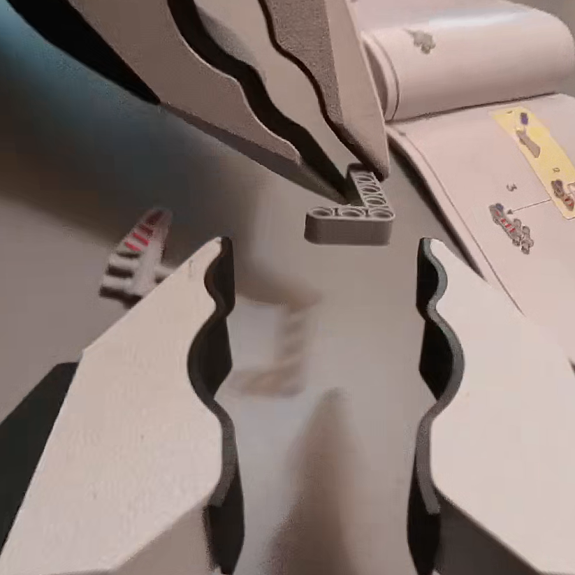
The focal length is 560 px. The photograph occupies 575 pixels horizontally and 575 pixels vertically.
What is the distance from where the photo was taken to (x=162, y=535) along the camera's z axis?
0.218 feet

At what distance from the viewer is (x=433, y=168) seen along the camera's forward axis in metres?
0.249

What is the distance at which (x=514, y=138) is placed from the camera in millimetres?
273

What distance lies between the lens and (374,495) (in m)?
0.172

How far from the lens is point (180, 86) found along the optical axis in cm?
16.6

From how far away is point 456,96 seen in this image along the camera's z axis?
27.1 centimetres

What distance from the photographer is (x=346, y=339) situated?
0.200 metres

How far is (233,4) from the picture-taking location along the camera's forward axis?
0.950 ft

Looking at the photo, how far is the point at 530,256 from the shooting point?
0.239 metres
